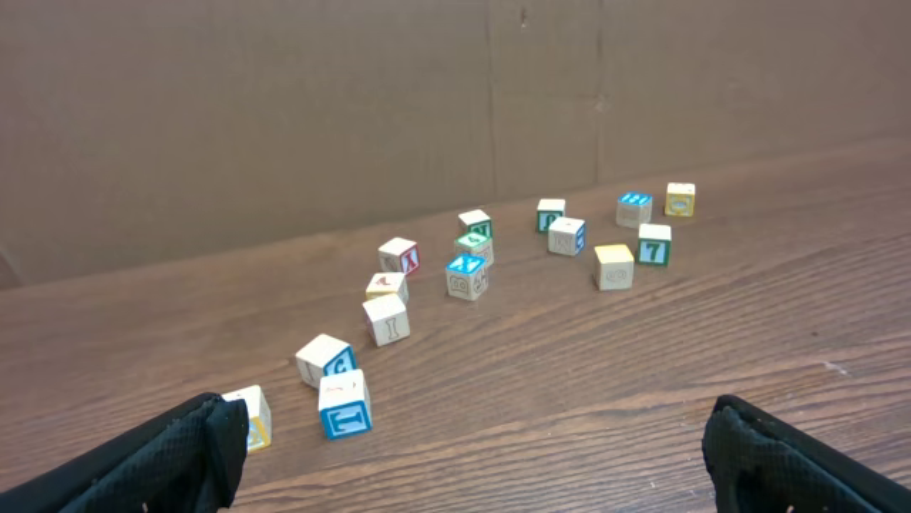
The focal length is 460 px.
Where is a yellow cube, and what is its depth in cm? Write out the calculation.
Location: (614, 267)
Edges: (614, 244), (614, 289)
Span in the image = 289 - 244 = 45 px
Physical span ≈ 4.3 cm
Distance = focal length * physical span / span in the image = 460 * 4.3 / 45 = 44.0 cm
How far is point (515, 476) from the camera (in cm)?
27.3
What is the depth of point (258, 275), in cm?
52.9
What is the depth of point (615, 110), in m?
0.62
